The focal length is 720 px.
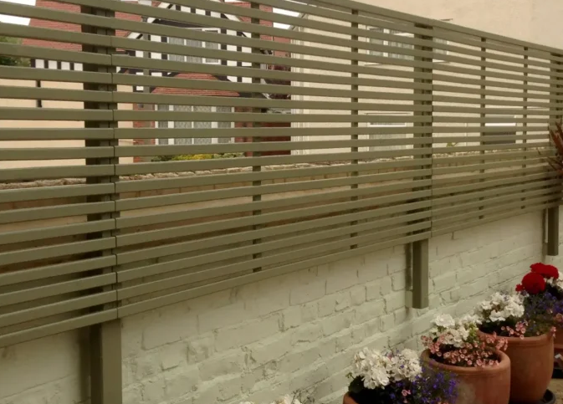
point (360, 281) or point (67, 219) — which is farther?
point (360, 281)

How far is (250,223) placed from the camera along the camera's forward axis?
2452 millimetres

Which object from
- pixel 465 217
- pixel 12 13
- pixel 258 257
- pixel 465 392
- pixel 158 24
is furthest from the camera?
pixel 465 217

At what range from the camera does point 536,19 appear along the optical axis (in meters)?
15.0

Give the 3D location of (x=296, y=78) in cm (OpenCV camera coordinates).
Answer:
(5, -44, 254)

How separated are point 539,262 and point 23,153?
13.7 feet

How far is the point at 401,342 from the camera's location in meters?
3.55

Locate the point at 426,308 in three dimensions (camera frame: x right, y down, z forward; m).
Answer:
(0.76, 0.56, 3.74)

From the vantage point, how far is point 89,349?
2.03m

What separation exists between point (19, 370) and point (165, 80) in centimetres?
88

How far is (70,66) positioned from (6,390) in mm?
1123

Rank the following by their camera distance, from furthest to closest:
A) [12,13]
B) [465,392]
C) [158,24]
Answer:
[465,392]
[158,24]
[12,13]

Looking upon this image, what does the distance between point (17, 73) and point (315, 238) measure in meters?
1.35

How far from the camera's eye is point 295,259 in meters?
2.69

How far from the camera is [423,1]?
16204 mm

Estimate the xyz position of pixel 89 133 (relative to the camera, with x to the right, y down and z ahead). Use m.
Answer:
(-0.50, -0.18, 1.90)

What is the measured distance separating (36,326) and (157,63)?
761mm

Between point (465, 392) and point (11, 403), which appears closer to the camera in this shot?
point (11, 403)

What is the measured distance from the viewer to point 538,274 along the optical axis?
424cm

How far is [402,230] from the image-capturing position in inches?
132

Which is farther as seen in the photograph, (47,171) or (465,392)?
(465,392)

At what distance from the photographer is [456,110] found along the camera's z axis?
12.4 ft

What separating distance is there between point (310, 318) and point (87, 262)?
1.22 meters
